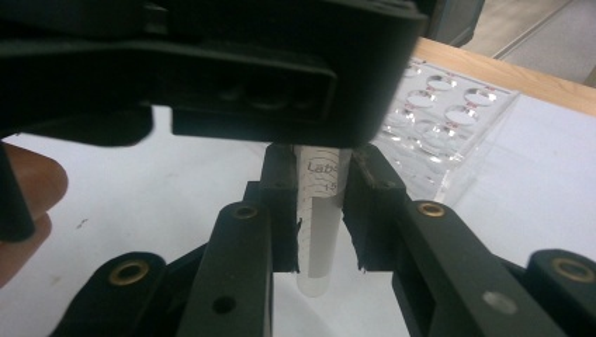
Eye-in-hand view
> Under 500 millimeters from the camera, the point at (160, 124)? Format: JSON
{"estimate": true}
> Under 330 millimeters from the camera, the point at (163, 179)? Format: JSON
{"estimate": true}
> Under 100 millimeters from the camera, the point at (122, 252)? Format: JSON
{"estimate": false}
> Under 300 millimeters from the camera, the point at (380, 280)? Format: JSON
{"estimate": true}
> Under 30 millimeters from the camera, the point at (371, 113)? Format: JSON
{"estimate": false}
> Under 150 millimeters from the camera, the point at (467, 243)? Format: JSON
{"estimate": true}
